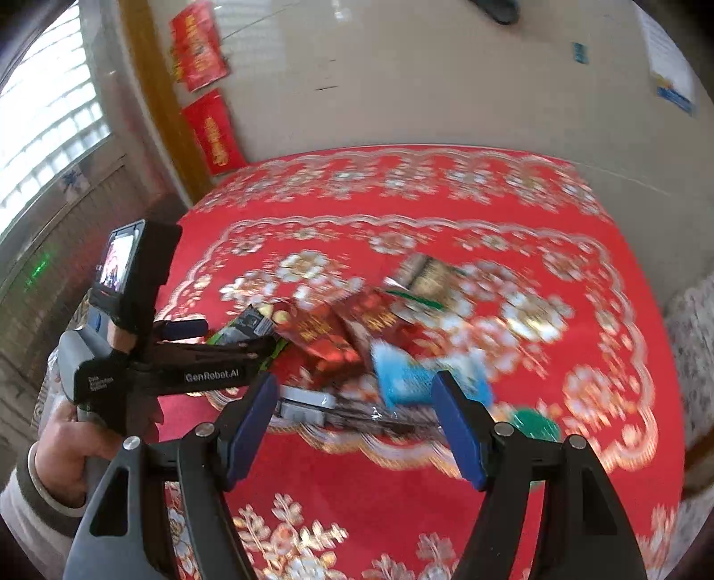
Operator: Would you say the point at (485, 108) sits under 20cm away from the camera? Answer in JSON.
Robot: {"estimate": false}
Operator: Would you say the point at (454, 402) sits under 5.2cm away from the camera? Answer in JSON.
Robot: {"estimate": false}
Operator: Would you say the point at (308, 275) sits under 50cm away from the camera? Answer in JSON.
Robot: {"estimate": true}
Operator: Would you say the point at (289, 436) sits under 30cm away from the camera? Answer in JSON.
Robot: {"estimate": true}
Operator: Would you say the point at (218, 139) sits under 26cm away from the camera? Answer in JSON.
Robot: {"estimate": false}
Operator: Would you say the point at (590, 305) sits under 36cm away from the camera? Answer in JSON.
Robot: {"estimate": true}
